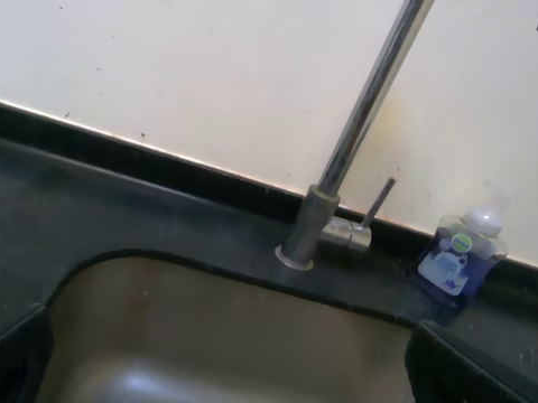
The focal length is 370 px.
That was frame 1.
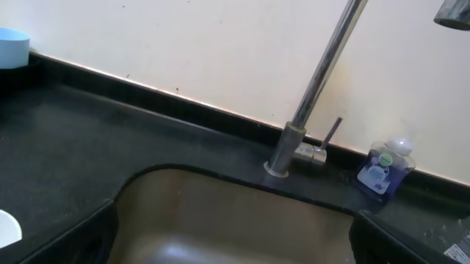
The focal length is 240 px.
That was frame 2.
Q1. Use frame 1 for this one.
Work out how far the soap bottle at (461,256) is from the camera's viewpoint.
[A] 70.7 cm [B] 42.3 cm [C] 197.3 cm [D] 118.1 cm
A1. [B] 42.3 cm

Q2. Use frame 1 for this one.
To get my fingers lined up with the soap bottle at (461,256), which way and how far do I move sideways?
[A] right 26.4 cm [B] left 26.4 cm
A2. [A] right 26.4 cm

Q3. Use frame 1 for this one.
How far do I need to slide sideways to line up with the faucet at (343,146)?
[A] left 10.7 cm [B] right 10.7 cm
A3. [B] right 10.7 cm

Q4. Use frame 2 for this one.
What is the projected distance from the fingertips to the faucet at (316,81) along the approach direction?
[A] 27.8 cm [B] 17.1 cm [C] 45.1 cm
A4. [A] 27.8 cm

